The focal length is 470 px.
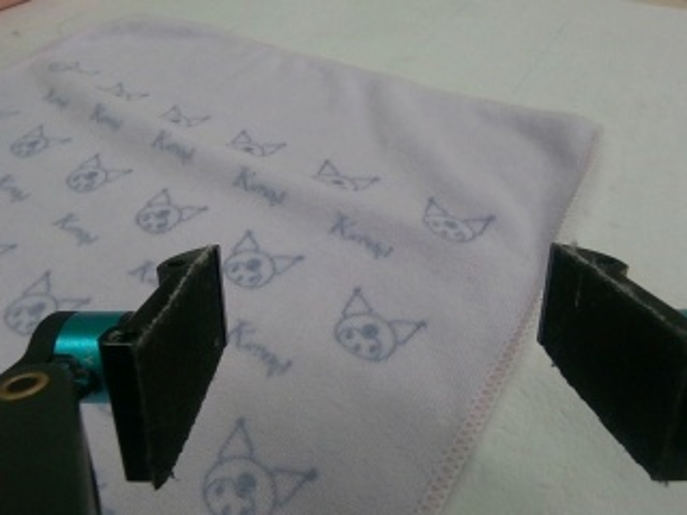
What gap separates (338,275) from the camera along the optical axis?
0.176 m

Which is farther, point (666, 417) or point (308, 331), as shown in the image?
point (308, 331)

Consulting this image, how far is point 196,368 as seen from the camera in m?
0.086

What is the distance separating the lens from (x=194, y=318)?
3.45 inches

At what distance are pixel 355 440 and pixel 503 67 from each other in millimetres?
234

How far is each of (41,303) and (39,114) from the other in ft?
0.505

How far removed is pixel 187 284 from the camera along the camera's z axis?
0.086 m

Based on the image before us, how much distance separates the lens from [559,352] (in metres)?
0.095

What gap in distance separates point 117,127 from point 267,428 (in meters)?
0.198

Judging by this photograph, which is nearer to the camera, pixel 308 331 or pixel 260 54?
pixel 308 331

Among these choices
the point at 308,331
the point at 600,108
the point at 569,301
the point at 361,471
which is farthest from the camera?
the point at 600,108

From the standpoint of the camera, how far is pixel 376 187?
0.685ft

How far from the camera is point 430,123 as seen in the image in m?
0.240

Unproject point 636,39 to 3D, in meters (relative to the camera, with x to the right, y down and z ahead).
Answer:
(0.181, -0.135, 0.290)

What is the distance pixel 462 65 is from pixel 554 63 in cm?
5.3

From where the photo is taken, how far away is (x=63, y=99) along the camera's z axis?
0.924 feet

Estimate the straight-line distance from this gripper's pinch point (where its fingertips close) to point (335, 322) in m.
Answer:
0.053

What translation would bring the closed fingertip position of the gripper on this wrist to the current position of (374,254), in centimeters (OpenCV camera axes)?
(0.5, -0.8, 7.0)

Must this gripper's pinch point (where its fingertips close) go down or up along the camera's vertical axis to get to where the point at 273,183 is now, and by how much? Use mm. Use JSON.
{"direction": "up", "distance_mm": 40}

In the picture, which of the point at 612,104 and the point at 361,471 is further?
the point at 612,104

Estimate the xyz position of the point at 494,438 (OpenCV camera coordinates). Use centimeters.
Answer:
(4.3, 5.2, 13.3)

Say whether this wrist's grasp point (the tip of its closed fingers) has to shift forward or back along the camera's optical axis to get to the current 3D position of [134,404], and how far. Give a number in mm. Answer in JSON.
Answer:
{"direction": "back", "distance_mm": 46}

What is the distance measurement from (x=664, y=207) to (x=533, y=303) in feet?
0.261

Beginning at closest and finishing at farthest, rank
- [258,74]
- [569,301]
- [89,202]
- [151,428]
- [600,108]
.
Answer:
1. [151,428]
2. [569,301]
3. [89,202]
4. [600,108]
5. [258,74]

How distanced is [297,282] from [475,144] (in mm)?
115

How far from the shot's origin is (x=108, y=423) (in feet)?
0.433

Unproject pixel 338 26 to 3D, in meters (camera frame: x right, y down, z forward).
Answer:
(-0.004, -0.163, 0.327)
